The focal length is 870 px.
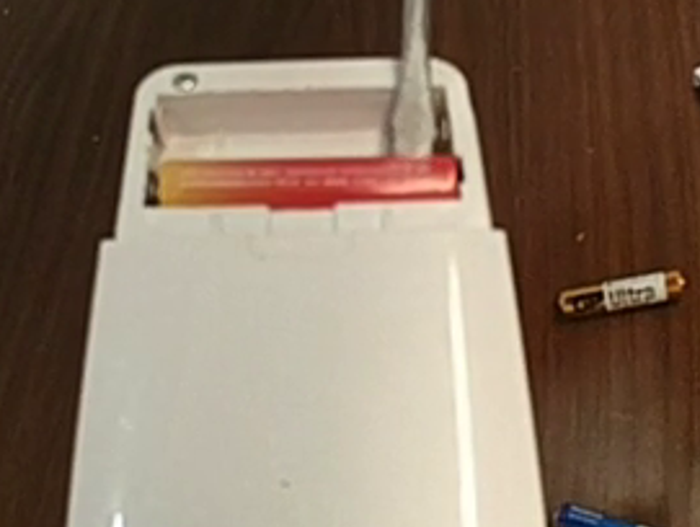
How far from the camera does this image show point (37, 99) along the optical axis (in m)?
0.488

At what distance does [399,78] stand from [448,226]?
2.8 centimetres

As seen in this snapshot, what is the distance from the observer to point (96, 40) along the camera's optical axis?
0.495 m

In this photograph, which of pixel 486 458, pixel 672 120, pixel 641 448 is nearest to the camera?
pixel 486 458

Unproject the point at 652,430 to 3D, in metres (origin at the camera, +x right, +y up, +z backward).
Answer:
(0.100, -0.056, -0.275)

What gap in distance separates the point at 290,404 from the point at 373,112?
0.170ft

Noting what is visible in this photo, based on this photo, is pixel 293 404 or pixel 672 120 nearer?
pixel 293 404

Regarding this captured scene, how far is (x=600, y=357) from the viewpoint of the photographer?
294 millimetres

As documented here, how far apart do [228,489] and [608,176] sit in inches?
10.46

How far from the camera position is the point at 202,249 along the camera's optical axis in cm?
11.1

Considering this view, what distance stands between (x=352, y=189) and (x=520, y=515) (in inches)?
1.98

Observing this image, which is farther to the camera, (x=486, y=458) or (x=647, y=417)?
(x=647, y=417)

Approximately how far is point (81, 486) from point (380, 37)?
13.62 inches

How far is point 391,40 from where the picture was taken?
0.406 meters

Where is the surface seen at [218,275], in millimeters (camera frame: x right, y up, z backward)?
(-17, -2, -109)

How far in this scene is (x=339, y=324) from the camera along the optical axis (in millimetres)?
106

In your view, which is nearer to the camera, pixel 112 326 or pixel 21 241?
pixel 112 326

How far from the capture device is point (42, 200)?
1.441 ft

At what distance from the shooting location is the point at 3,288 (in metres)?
0.416

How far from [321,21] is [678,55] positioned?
181 millimetres

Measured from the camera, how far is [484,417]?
10.0cm

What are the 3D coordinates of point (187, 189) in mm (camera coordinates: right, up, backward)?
(-23, 10, -119)

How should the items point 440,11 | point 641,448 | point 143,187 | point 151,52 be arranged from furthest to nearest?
point 151,52
point 440,11
point 641,448
point 143,187
